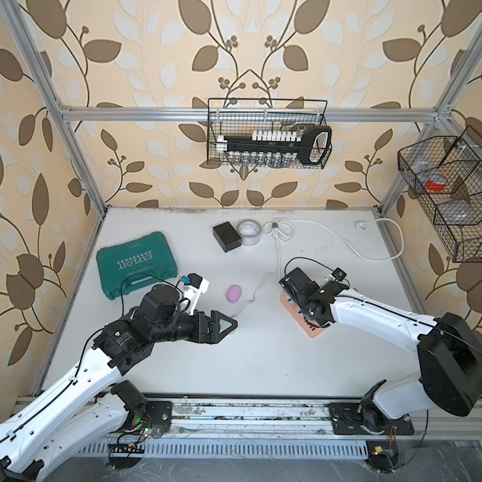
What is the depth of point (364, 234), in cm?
114.1
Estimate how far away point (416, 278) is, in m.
1.076
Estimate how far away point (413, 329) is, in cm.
47.6
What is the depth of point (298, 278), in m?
0.704
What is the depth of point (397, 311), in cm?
51.5
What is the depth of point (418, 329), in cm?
47.6
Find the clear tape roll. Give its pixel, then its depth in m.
(250, 231), 1.148 m
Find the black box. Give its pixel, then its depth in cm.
(229, 239), 107.9 cm
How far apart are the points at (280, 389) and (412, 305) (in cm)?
53.4
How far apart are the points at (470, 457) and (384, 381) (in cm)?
29.7
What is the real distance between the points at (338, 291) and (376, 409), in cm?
27.9
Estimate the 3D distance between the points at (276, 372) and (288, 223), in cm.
55.6
